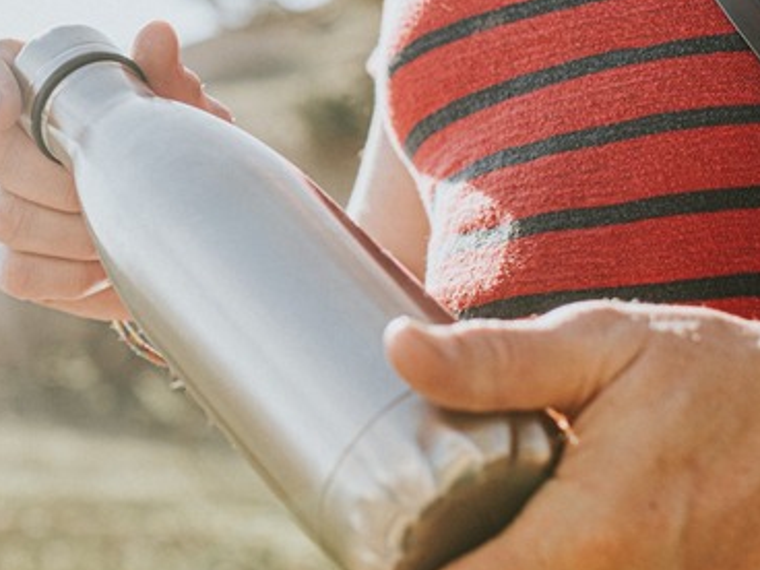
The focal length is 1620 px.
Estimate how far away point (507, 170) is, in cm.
62.4
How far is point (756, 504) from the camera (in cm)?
44.8
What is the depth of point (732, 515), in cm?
44.5
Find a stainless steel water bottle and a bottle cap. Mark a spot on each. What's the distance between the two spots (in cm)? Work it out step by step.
Stainless steel water bottle: at (277, 321), depth ~ 49.0 cm
Bottle cap: at (58, 67), depth ~ 62.9 cm
Offset in the image plane ~ 13.0 cm
Depth offset = 62.9 - 49.0 = 13.9 cm
Distance = sqrt(offset in the image plane**2 + depth offset**2) = sqrt(13.0**2 + 13.9**2) = 19.0 cm
